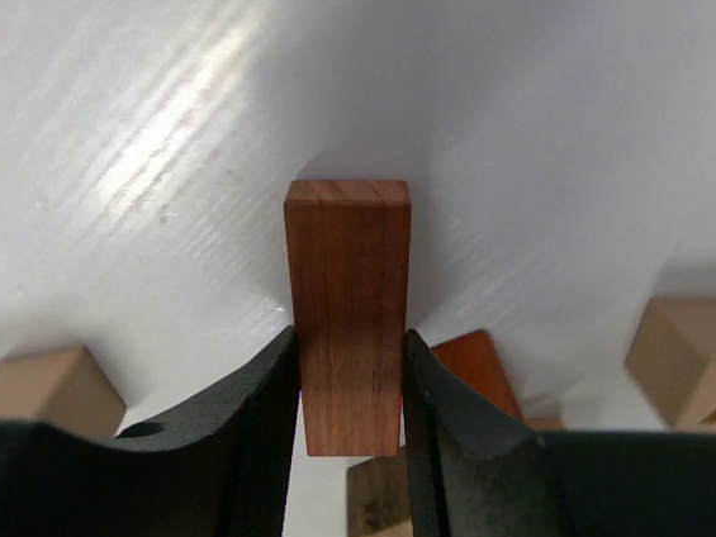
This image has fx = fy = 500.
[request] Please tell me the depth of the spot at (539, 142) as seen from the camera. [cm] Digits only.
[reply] 12.4
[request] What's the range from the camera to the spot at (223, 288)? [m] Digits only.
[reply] 0.145
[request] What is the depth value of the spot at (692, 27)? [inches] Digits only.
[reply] 4.3
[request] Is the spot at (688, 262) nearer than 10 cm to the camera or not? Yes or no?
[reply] no
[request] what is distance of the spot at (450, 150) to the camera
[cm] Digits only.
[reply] 12.4
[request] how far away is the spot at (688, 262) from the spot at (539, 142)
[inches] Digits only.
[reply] 2.5
